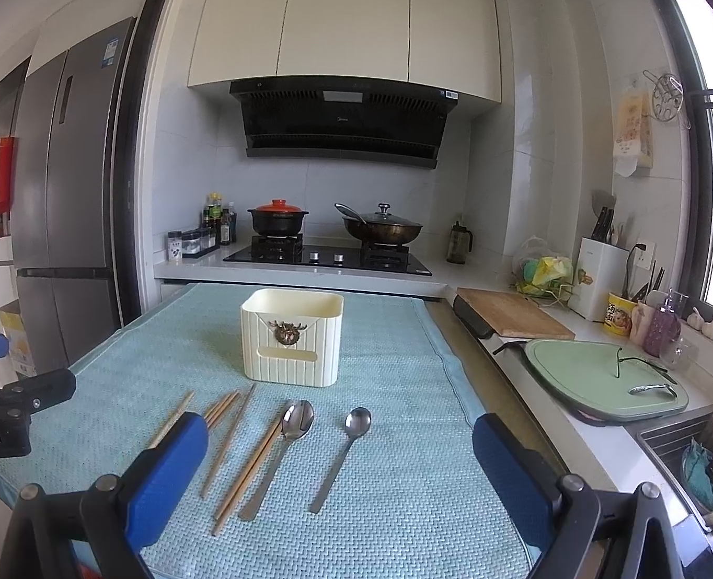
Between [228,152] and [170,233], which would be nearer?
[170,233]

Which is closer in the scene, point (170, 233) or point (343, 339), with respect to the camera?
point (343, 339)

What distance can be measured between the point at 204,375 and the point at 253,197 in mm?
1189

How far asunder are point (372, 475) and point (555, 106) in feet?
4.333

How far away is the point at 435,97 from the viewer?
1.047m

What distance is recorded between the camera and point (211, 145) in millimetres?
1351

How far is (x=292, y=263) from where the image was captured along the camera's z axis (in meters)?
1.117

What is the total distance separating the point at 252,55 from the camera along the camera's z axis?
3.186 feet

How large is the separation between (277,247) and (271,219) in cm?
11.6

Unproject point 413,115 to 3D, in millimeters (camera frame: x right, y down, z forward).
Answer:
(248, -748, 1217)

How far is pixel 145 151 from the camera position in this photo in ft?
2.715

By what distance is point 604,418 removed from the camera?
0.334 meters

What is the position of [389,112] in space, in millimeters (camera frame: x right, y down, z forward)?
(146, -757, 1219)

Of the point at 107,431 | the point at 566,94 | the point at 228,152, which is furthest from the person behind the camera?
the point at 228,152

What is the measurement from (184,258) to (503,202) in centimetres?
121.7

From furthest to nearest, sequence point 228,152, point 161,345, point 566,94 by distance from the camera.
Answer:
point 228,152 > point 566,94 > point 161,345

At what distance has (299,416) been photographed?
0.403m

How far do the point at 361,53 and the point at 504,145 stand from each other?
0.640 metres

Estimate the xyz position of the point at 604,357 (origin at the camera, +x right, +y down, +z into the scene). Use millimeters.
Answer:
(527, 127, 518)

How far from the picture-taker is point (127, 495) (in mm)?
54

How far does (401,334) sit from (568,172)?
0.849m

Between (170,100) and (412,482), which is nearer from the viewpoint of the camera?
(412,482)

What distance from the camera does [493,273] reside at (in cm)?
114.9
